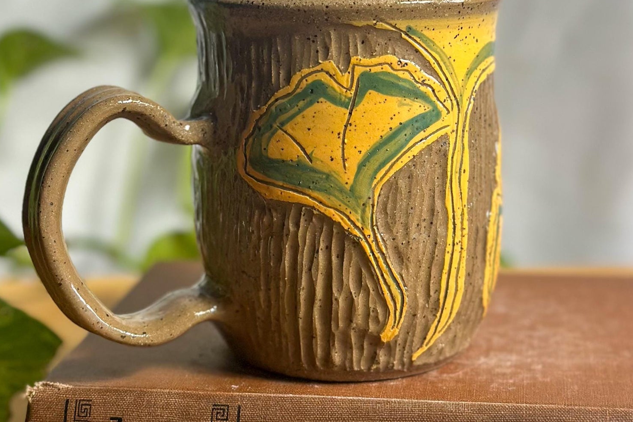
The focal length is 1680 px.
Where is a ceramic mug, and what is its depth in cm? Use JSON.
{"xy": [316, 175], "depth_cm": 44.6}
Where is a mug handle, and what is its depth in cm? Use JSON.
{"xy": [52, 201], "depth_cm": 43.3}
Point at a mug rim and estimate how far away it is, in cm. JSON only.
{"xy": [348, 0], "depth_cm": 43.8}
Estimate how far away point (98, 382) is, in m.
0.452
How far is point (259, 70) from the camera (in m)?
0.450
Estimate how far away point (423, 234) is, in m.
0.451
